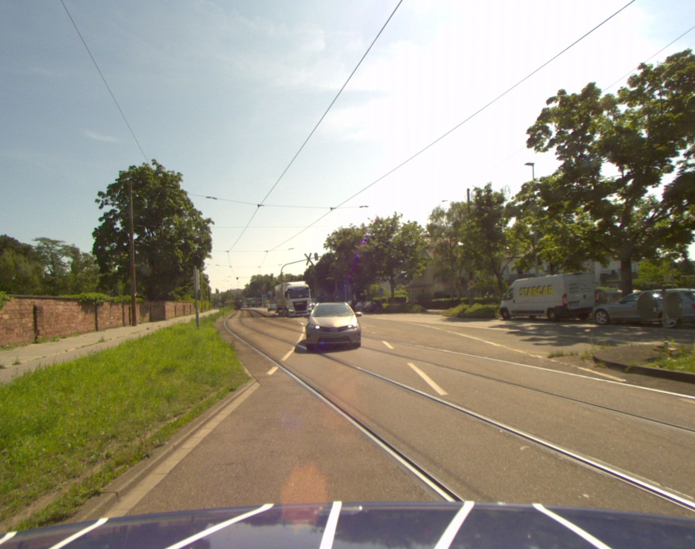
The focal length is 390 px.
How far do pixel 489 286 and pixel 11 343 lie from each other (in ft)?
148

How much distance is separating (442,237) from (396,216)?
6265 mm

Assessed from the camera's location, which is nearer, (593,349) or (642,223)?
(593,349)

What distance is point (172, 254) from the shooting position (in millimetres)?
35598

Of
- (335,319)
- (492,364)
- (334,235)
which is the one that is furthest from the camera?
(334,235)

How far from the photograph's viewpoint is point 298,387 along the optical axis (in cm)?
752

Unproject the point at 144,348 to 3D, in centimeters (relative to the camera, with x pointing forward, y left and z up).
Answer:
(1251, 667, -245)

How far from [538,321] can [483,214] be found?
31.7 ft

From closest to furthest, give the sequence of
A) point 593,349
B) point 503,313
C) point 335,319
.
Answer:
1. point 593,349
2. point 335,319
3. point 503,313

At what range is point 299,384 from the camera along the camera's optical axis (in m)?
7.75

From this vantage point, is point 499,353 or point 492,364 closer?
point 492,364

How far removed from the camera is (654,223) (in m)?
20.1

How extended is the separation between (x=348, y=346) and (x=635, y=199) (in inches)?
647

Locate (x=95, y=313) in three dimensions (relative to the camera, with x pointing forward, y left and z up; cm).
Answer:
(2311, 1524, -237)

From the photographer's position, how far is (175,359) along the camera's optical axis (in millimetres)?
9350

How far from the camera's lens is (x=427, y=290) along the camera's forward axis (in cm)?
5612

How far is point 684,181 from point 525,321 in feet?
34.2

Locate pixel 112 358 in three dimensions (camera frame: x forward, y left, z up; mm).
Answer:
(10527, 6538, -2345)

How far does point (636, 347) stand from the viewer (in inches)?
412

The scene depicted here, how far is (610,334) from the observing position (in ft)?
46.8

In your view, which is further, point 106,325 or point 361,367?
point 106,325

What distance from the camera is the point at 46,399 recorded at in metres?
6.08

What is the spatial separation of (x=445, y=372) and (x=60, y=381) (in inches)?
314
